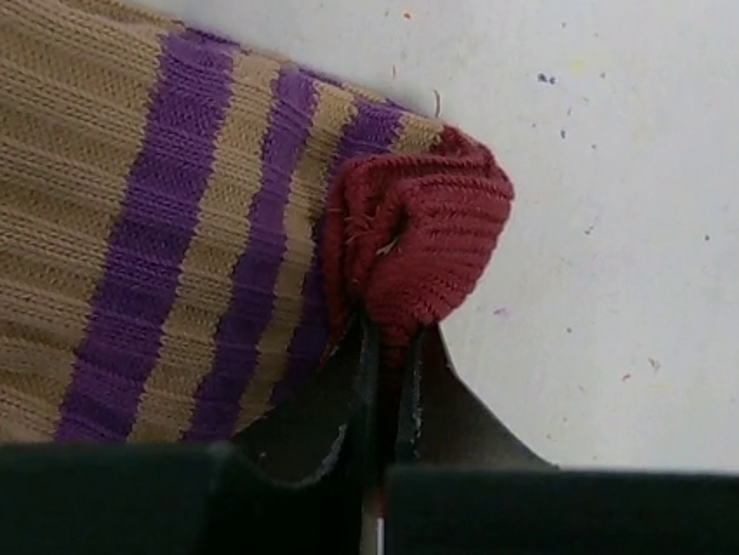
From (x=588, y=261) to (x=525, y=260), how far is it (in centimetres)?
2.6

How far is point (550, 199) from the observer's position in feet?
0.597

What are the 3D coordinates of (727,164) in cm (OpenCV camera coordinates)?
(12.4, -3.9, 22.4)

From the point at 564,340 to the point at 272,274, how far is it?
10.4cm

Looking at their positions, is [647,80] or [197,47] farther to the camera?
[647,80]

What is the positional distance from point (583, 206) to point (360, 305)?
90 millimetres

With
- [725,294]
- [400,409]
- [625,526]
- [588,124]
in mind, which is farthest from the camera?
[725,294]

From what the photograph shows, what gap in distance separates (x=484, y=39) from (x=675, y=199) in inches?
3.74

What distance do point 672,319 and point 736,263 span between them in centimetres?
4.1

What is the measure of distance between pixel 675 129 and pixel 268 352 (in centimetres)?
14.9

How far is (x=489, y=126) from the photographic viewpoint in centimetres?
16.5

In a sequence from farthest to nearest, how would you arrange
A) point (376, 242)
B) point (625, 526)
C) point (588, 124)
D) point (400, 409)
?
point (588, 124)
point (376, 242)
point (400, 409)
point (625, 526)

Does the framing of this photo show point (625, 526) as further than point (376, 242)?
No

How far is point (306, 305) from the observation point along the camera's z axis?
0.441ft

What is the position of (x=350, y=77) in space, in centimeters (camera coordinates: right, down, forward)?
(-0.4, -4.2, 14.3)

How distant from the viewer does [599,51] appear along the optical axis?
0.180 meters

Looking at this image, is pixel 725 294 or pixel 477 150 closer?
pixel 477 150

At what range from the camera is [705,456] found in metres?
0.257

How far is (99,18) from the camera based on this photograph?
0.106m

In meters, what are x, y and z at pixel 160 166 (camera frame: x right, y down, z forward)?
(-0.034, -0.018, 0.113)

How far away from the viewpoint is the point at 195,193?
0.117 metres

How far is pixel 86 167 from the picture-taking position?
108 millimetres

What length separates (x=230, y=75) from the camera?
116 millimetres
